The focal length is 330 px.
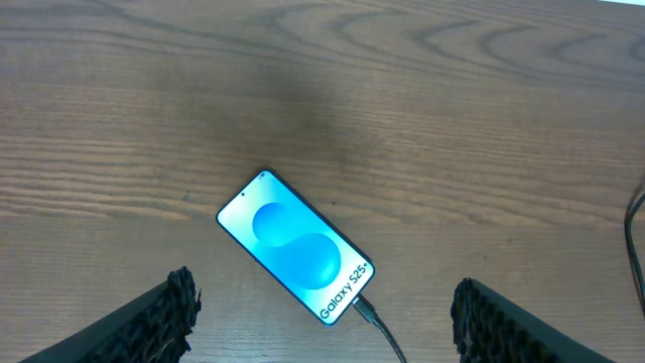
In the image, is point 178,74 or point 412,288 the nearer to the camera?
point 412,288

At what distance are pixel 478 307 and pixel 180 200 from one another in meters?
0.309

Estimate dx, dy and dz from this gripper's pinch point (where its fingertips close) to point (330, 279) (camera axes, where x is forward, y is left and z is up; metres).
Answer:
(0.226, -0.006, -0.062)

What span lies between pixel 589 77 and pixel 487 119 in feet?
0.605

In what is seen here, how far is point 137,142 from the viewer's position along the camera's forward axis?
1.121 ft

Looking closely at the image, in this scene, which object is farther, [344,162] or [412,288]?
[344,162]

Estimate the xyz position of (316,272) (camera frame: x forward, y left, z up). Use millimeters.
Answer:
(321, 8, -89)

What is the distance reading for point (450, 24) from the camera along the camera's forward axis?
1.466 ft

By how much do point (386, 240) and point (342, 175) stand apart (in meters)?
0.084

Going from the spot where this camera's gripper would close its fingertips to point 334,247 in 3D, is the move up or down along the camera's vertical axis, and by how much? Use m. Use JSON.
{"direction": "down", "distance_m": 0.032}

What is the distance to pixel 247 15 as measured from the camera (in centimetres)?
40.5

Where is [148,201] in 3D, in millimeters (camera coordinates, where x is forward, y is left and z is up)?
(327, 177, -19)

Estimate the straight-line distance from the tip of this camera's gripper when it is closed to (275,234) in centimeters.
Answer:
23.6

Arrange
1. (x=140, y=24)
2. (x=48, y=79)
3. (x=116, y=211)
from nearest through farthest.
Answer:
(x=116, y=211) < (x=48, y=79) < (x=140, y=24)

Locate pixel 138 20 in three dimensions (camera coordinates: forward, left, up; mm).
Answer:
(383, 220, 190)

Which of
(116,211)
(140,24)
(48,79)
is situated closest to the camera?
(116,211)

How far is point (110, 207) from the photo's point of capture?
32.0cm

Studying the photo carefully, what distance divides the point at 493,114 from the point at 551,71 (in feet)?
0.410

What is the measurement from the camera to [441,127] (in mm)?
398

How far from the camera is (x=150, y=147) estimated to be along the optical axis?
0.342 meters

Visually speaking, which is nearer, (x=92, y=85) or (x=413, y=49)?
(x=92, y=85)

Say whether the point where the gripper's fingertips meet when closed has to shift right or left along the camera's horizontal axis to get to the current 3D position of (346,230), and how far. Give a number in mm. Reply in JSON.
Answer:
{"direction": "right", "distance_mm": 23}

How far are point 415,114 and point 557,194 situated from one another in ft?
0.648

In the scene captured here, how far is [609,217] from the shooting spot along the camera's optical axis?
15.52 inches

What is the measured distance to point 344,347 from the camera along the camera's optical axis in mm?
313

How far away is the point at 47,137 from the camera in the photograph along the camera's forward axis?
331mm

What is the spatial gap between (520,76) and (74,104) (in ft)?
1.778
